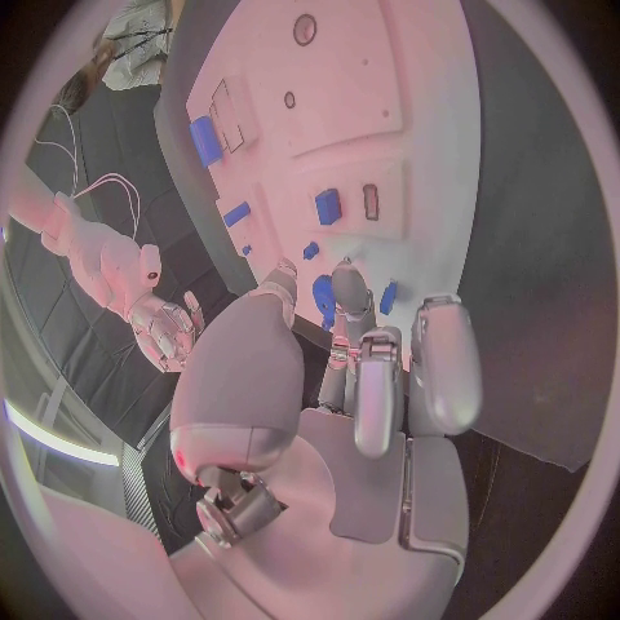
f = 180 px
### quick check: point (311, 195) or point (212, 300) closer to cam?
Point (311, 195)

### Which of point (240, 142) and point (297, 251) is the camera farther from?
Point (297, 251)

### Work out which of point (438, 233) and point (283, 168) is closer to the camera.
Point (438, 233)

### How far off is point (308, 206) from whoever took this picture? Roughly is fine.
171 mm

### I'm wondering how far point (438, 233) is from point (308, 206). Roughly is fine.
125 mm

